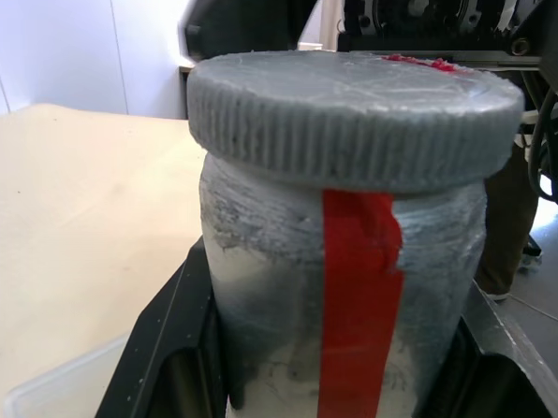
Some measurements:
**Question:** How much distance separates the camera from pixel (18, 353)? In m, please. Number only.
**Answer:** 0.234

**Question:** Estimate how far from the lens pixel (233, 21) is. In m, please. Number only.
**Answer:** 0.086

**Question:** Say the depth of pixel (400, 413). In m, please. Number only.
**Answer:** 0.063

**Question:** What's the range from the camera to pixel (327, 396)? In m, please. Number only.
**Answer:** 0.060

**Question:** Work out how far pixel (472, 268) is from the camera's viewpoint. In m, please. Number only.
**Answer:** 0.059

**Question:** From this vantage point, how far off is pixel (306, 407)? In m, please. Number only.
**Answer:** 0.061

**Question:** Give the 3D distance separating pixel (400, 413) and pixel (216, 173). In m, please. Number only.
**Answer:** 0.052

